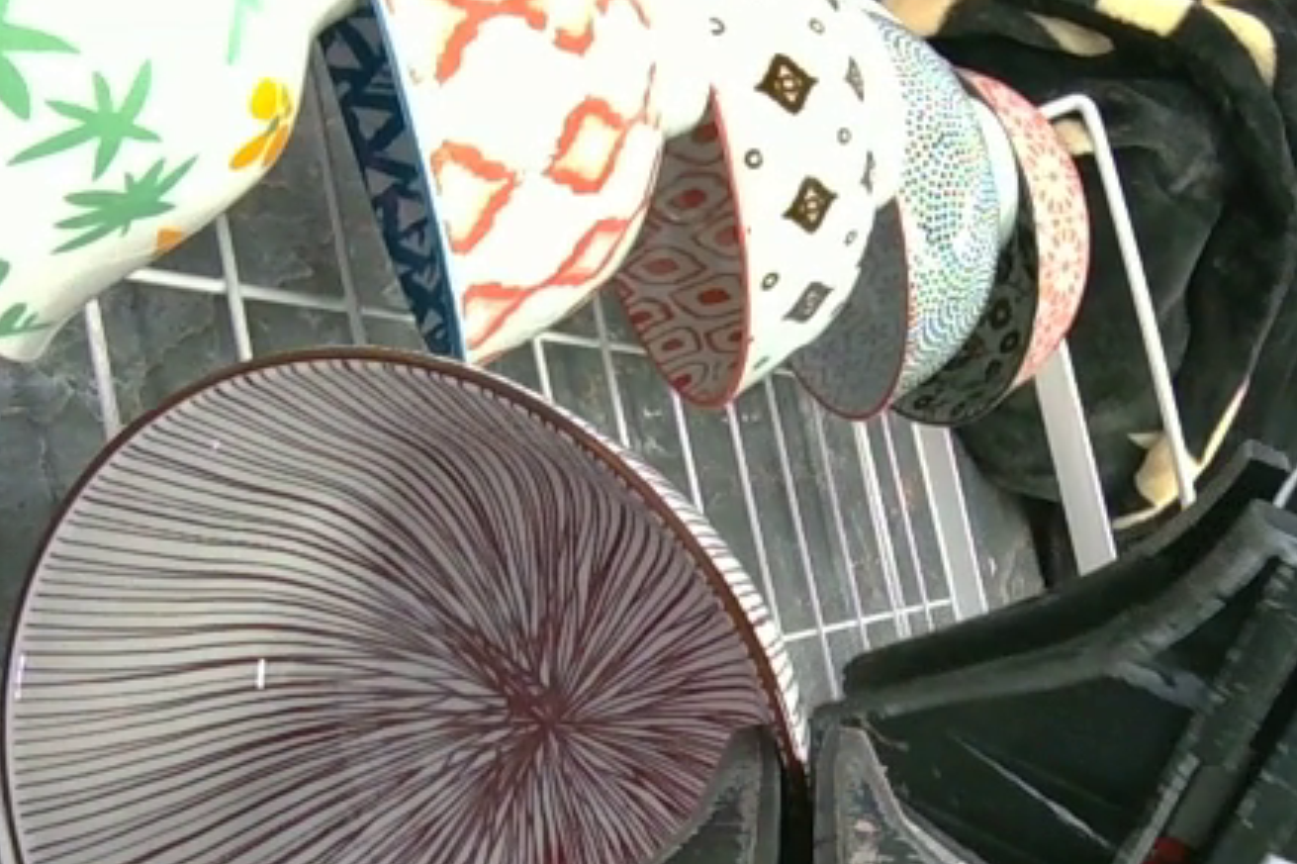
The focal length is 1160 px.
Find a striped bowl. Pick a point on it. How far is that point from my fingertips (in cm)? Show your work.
Where the fingertips would meet: at (798, 747), depth ≈ 14.9 cm
Striped bowl: at (387, 666), depth ≈ 17.3 cm
Ahead = object depth - fingertip depth = 17.3 - 14.9 = 2.4 cm
Right of the fingertips ≈ -6.2 cm
Down from the fingertips ≈ -0.9 cm
Straight-line distance = √(ahead² + right² + down²) = √(2.4² + (-6.2)² + (-0.9)²) = 6.7 cm
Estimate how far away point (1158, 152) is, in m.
0.500
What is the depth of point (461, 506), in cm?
16.1
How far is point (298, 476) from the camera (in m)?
0.157
